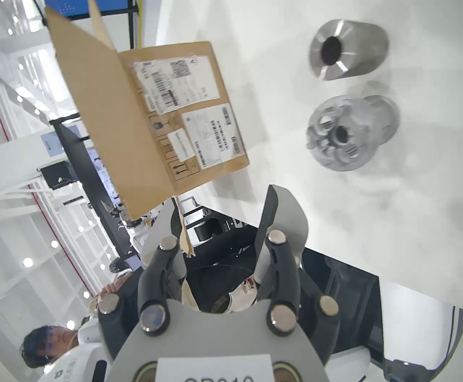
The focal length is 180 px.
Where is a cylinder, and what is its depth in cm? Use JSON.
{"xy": [346, 49], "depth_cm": 10.7}
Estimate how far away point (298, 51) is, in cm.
17.9
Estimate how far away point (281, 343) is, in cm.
5.1
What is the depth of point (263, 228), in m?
0.096
